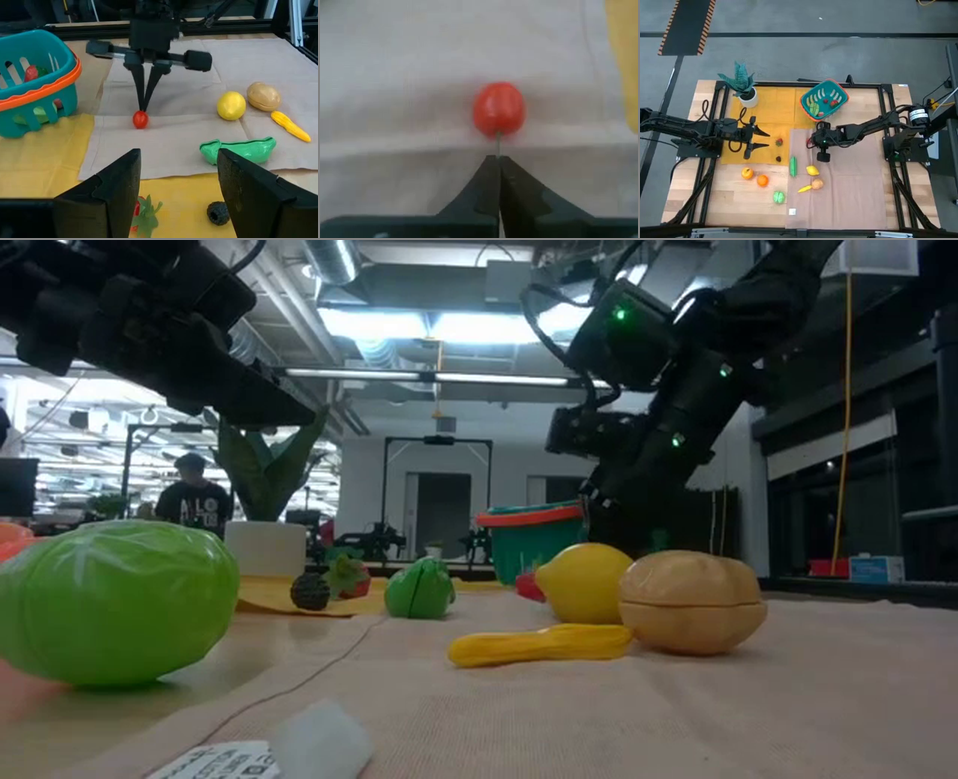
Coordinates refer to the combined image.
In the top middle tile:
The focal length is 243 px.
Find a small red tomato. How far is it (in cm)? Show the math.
Location: (498, 109)
Opposite edges: (473, 114), (524, 103)
Span in the image = √((524 − 473)² + (114 − 103)²) = 52 px
Real span ≈ 2.4 cm
Depth = focal length × real span ÷ span in the image = 243 × 2.4 ÷ 52 = 11.2 cm
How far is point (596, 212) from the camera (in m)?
0.122
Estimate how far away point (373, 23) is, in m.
0.125
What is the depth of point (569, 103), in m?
0.132
